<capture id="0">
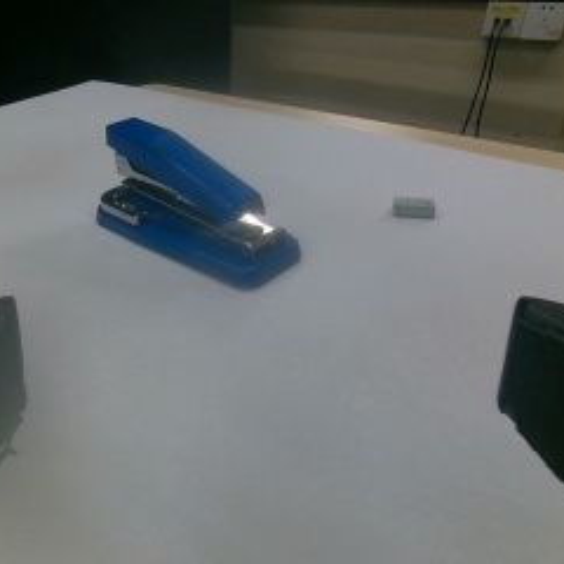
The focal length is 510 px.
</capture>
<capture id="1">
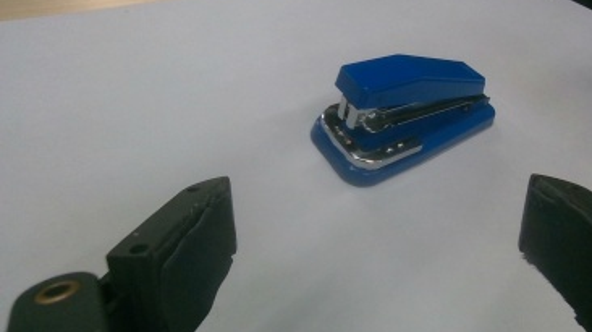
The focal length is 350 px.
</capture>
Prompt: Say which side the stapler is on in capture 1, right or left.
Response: Right.

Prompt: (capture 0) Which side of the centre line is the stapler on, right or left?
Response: Left.

